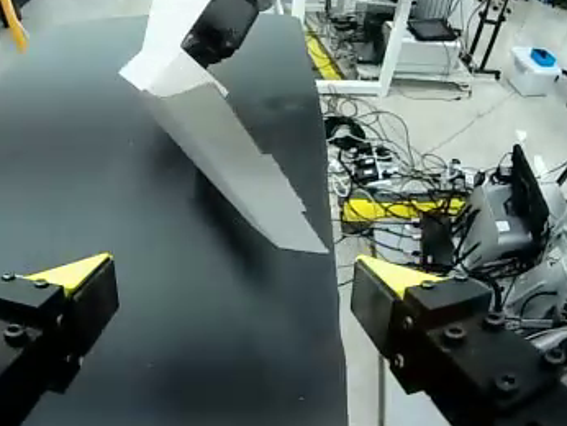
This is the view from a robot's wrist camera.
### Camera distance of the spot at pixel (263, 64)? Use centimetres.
58.4 cm

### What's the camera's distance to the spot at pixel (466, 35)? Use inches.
73.8 in

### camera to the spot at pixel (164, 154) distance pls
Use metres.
0.446 m

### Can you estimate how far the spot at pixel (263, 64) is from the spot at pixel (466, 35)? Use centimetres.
202.3 cm

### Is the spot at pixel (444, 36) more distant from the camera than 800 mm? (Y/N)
Y

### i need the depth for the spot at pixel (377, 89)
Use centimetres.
172.8 cm

